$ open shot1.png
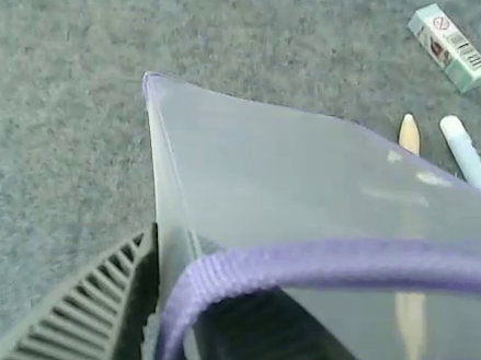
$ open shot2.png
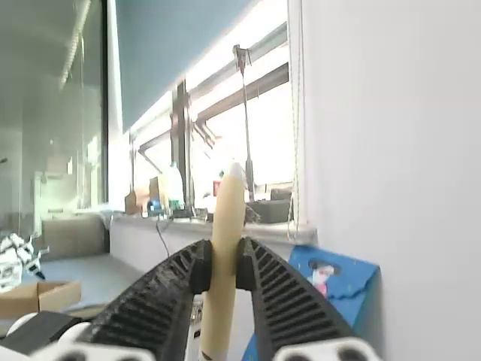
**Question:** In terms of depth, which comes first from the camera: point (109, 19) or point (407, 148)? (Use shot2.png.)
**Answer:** Point (407, 148)

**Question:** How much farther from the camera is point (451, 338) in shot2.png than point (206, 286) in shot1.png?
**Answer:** 35.0 centimeters

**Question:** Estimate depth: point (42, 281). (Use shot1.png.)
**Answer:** About 25.9 centimeters

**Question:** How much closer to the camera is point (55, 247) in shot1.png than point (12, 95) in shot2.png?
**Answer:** 221.7 centimeters

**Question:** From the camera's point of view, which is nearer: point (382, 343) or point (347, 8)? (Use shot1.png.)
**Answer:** Point (382, 343)

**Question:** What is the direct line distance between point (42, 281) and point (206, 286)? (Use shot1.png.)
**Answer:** About 19.2 centimeters

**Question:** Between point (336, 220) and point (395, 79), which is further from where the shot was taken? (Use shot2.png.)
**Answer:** Point (336, 220)

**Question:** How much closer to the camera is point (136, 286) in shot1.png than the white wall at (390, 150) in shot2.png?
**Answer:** 42.6 centimeters

